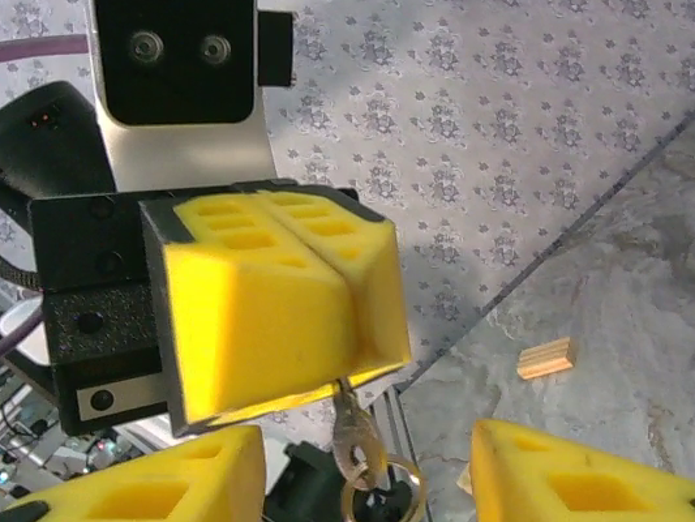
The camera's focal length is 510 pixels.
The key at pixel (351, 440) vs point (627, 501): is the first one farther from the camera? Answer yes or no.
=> yes
